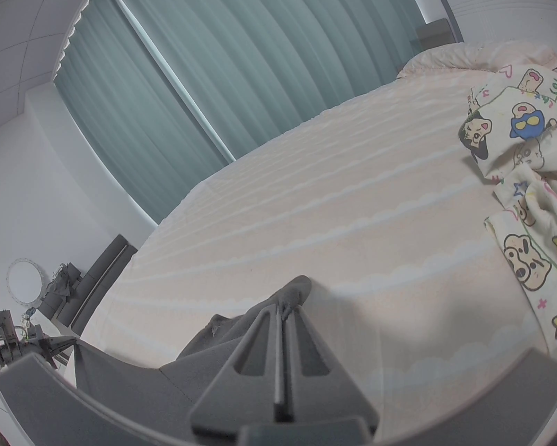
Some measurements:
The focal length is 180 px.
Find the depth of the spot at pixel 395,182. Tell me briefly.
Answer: Close to 20.7 cm.
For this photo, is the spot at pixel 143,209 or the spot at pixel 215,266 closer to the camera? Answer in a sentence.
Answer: It's the spot at pixel 215,266.
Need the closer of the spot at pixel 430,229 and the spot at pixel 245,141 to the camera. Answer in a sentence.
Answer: Pretty sure it's the spot at pixel 430,229.
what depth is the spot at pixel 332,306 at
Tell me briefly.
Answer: About 14.7 cm.
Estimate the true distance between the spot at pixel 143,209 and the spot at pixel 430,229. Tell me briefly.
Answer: Somewhere around 275.3 cm.
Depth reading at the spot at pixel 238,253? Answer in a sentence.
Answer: The spot at pixel 238,253 sits about 29.1 cm away.
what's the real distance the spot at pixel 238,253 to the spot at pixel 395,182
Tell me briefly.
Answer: ~25.7 cm
